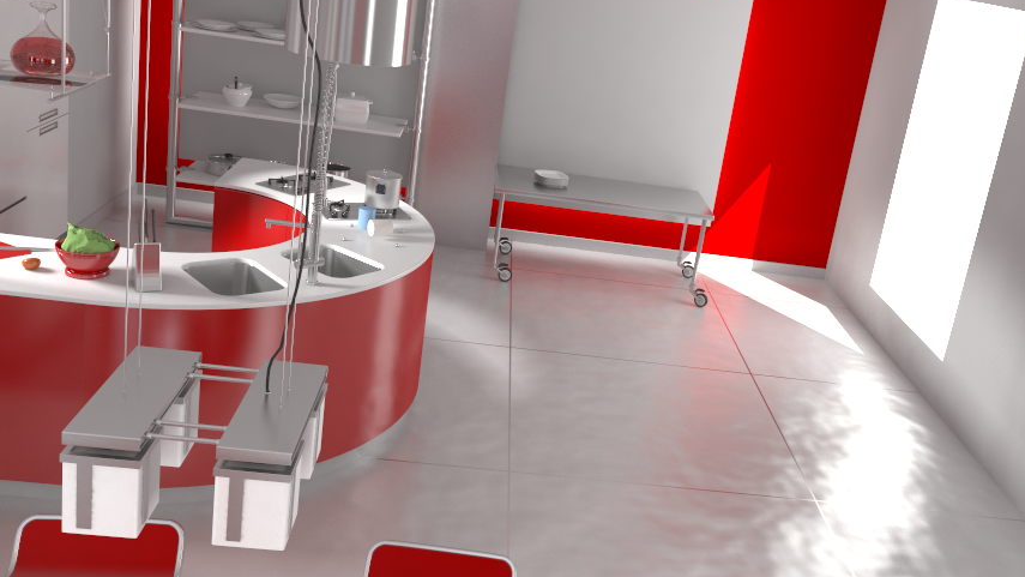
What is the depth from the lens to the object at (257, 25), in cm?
735.5
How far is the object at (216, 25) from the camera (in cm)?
711.7
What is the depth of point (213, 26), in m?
7.112
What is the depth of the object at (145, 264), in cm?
412.5
